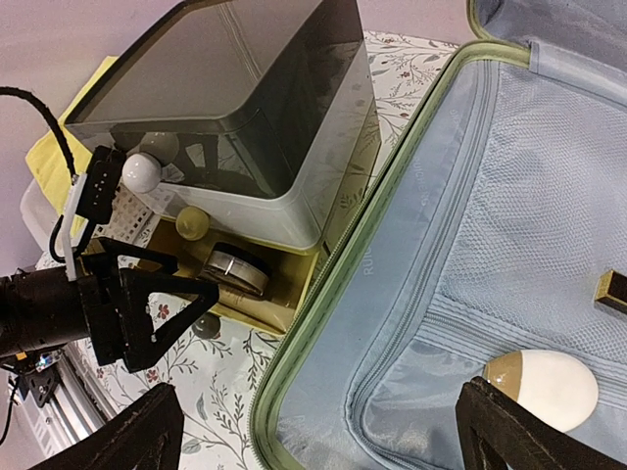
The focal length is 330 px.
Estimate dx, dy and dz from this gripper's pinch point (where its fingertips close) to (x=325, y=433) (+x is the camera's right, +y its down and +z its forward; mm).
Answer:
(5, 63, 76)

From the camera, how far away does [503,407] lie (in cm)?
6.9

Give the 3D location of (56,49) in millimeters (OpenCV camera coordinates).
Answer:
(-464, -329, 409)

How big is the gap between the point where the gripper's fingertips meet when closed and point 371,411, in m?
0.114

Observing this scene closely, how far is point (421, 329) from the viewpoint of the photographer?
0.675 ft

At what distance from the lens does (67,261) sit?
17.4 centimetres

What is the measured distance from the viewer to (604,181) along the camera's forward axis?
215 mm

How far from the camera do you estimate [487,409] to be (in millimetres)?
76

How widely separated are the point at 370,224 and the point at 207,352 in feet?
0.732

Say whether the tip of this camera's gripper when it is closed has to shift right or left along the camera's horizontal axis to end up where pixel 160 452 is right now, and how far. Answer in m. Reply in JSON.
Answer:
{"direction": "left", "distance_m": 0.048}

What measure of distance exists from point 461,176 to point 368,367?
15.7 centimetres

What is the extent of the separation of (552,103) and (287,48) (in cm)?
25.2

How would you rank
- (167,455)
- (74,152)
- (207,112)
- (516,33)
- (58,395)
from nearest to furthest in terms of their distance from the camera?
(167,455) < (207,112) < (516,33) < (58,395) < (74,152)

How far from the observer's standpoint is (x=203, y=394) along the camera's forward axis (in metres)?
0.300

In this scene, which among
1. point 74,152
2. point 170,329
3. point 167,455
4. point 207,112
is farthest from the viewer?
point 74,152

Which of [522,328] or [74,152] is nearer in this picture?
[522,328]

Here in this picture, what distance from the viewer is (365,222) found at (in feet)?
0.688

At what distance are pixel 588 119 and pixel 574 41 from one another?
16.0 cm

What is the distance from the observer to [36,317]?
0.161 m

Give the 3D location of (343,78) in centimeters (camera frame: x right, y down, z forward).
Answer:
(2.2, -12.2, 24.5)

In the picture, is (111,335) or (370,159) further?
(370,159)

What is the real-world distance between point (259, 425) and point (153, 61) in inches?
11.09

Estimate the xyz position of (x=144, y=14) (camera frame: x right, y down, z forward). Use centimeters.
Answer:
(-34.9, -44.6, 51.8)

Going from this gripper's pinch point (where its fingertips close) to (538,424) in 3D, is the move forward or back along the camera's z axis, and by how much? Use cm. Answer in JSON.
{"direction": "back", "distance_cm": 3.5}

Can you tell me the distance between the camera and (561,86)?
0.245 m

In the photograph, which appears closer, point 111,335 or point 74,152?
point 111,335

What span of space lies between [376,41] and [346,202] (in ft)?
1.237
